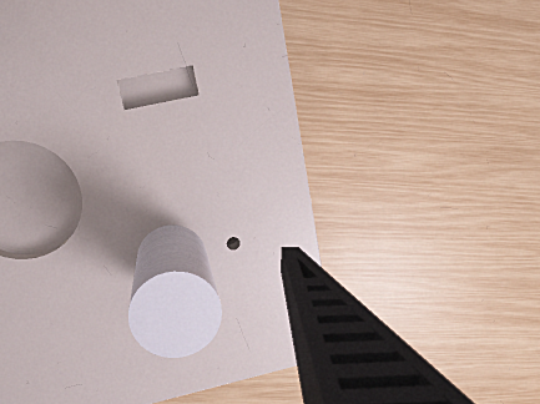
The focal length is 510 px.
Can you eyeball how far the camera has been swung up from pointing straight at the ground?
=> 17 deg
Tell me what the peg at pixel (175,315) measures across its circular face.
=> 0.03 m
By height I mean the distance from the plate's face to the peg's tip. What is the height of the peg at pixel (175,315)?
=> 0.06 m
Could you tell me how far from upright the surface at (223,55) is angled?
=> 90 deg
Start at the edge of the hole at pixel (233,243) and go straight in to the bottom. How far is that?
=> 0.01 m
